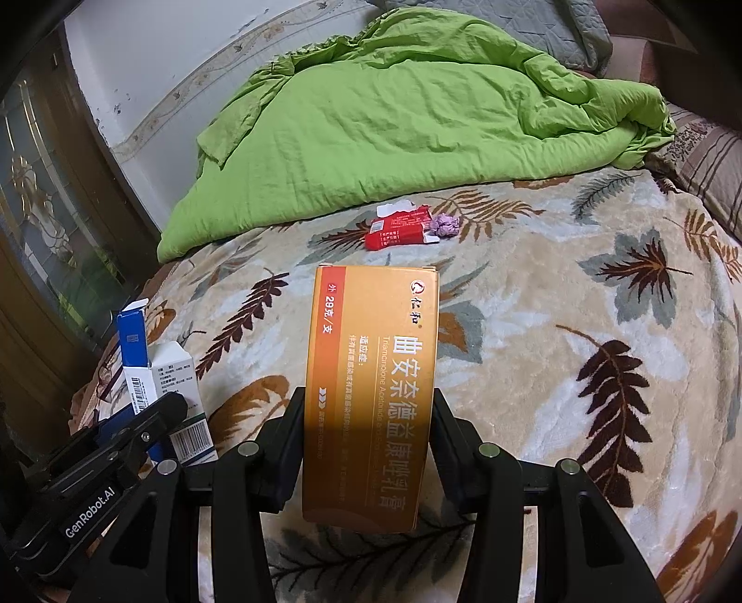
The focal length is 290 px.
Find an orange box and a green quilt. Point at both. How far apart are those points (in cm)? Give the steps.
Orange box: at (374, 317), depth ≈ 9.9 cm
Green quilt: at (431, 99), depth ≈ 41.8 cm
Gap in the image plane ≈ 44.4 cm
Depth gap = 41.8 - 9.9 = 31.9 cm
Total distance = sqrt(gap in the image plane^2 + depth gap^2) = sqrt(44.4^2 + 31.9^2) = 54.7 cm
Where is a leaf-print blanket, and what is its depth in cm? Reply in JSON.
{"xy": [588, 333], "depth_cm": 16.6}
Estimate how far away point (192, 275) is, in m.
0.51
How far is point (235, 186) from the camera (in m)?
0.51
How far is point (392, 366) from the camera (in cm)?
9.7
